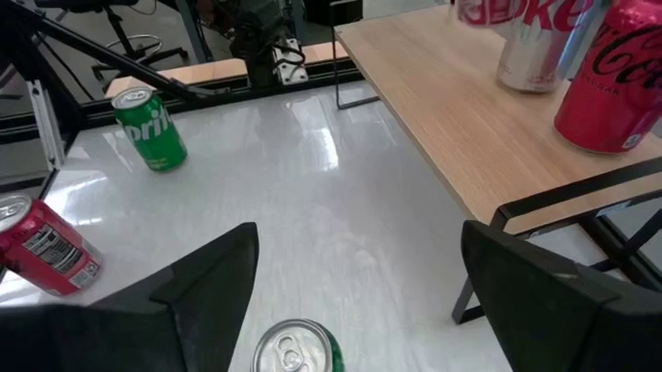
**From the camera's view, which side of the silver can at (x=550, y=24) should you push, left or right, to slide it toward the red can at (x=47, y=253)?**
right

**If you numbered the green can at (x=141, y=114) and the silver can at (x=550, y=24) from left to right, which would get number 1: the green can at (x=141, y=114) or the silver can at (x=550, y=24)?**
the green can

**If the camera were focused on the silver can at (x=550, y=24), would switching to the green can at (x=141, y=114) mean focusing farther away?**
yes

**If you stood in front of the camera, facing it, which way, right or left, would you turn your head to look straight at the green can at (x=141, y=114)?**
right

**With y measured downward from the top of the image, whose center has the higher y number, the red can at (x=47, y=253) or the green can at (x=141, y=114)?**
the red can

